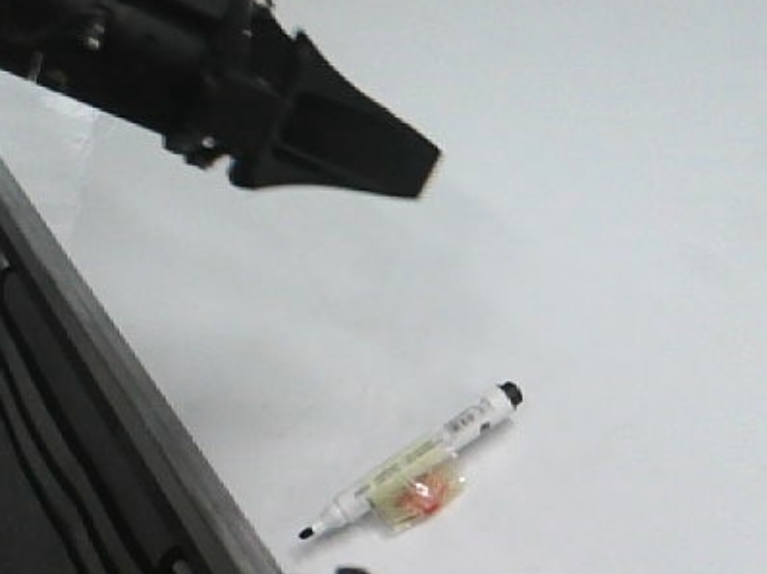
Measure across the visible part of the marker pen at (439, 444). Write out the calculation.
Physical size: about 13.7 cm
Edge pixels: (300, 539), (520, 389)
Size in pixels = sqrt((520 - 300)^2 + (539 - 389)^2) = 266 px
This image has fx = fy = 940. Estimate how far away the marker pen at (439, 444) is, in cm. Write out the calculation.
Distance = focal length * physical size / size in pixels = 940 * 13.7 / 266 = 48.4 cm
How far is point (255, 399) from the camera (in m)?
0.554
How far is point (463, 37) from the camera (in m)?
0.654
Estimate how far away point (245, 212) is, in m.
0.647
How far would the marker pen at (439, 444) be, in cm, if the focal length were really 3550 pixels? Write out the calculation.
Distance = focal length * physical size / size in pixels = 3550 * 13.7 / 266 = 182.8 cm
